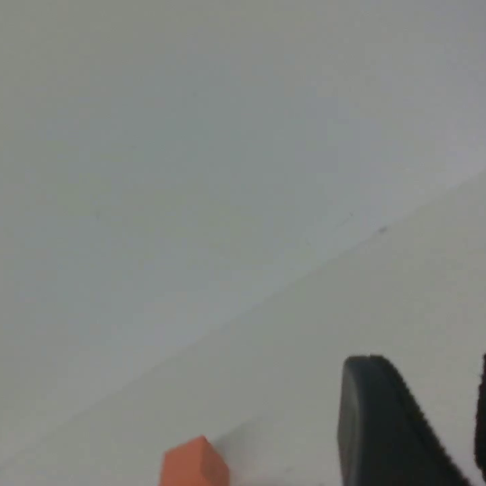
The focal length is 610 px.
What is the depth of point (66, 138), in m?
0.524
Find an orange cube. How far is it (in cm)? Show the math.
Position in the image: (192, 465)
Edges: (163, 460), (224, 460)
Size in the image = 224 − 163 = 61 px
Real size ≈ 4.4 cm
Depth = focal length × real size ÷ size in the image = 610 × 4.4 ÷ 61 = 44.0 cm
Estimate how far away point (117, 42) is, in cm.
48.8
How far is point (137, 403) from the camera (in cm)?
60.0
